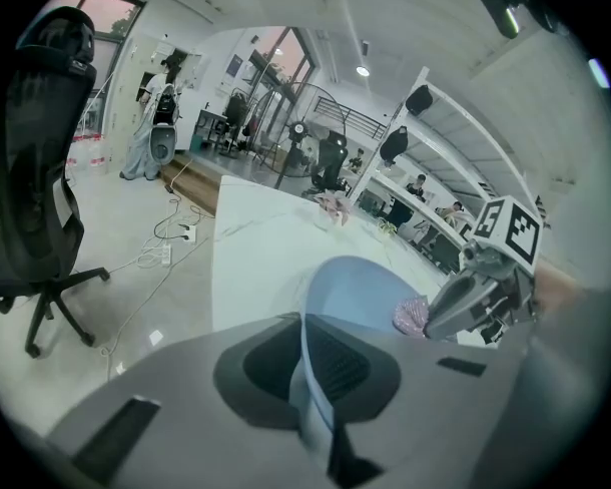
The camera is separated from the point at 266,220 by 24.5 cm.
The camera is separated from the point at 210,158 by 209.4 cm.
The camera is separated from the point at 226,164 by 220.5 cm.
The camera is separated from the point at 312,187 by 261.3 cm.
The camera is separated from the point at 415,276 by 40.6 cm.
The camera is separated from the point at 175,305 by 67.9 cm.
